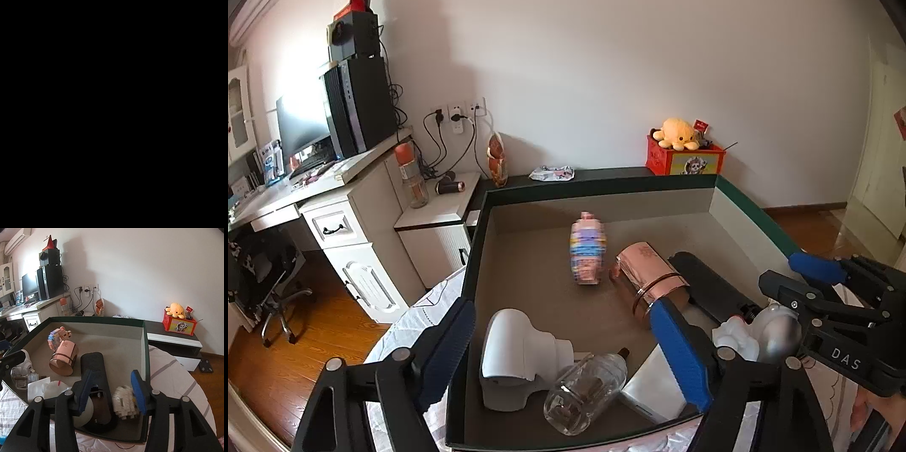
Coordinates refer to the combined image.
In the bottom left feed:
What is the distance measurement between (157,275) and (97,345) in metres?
0.998

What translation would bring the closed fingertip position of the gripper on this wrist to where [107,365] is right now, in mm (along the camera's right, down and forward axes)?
(-9, 5, 69)

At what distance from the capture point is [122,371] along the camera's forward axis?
7.27 inches

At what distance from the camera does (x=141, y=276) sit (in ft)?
2.902

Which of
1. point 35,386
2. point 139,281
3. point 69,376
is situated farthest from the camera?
point 139,281

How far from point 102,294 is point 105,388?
1.101 m

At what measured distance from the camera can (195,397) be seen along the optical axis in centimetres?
12.0

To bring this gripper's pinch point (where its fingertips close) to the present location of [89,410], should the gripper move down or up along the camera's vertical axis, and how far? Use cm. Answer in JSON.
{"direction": "down", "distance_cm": 2.8}

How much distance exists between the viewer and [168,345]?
2.772ft

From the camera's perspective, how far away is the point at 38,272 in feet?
2.311

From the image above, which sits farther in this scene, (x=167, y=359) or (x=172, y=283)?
(x=172, y=283)

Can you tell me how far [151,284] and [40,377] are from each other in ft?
3.625

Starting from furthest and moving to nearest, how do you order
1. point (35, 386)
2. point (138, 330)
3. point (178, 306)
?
point (178, 306) → point (138, 330) → point (35, 386)

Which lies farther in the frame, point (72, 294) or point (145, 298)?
point (72, 294)

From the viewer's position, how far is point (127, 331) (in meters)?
0.257

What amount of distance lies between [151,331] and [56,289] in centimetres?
105.6

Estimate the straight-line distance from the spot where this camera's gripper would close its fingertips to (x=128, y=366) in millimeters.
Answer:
72

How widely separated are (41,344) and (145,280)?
1.025m

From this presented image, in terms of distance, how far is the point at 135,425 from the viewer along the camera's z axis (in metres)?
0.102

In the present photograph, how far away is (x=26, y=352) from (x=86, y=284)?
3.579 feet

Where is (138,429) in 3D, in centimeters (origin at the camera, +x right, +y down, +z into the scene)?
(3.5, 11.3, 9.6)

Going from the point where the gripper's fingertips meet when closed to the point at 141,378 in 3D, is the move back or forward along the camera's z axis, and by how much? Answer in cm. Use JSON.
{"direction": "back", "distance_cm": 3.2}

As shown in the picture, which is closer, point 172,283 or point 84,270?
point 172,283

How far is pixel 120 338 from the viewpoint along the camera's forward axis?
0.266m

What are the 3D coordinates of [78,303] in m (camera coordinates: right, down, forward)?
(-0.395, -0.436, 1.182)

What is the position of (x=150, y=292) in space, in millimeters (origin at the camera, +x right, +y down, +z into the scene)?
(387, -484, 949)

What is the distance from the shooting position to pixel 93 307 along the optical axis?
1177mm
